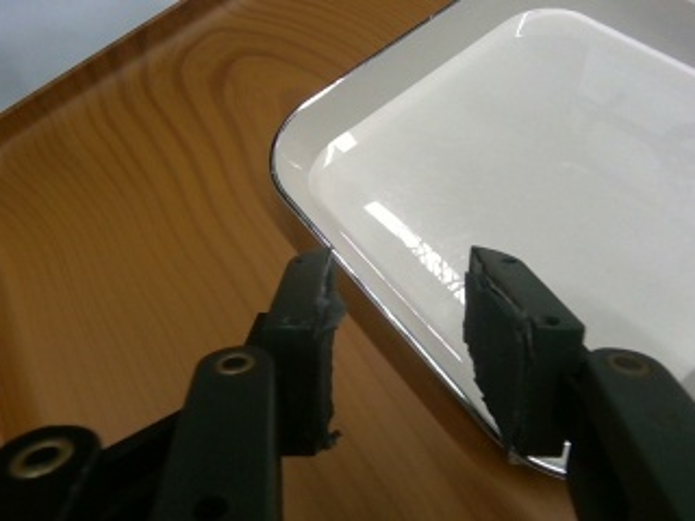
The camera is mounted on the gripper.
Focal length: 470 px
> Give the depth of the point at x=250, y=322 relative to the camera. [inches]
Roughly 6.2 inches.
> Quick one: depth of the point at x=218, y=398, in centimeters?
Roughly 6.3 centimeters.
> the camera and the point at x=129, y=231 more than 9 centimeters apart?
Yes.
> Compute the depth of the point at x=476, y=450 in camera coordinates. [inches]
Roughly 4.9 inches.
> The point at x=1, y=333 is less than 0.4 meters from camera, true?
Yes.
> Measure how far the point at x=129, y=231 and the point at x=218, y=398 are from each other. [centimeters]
Roughly 14.6 centimeters.
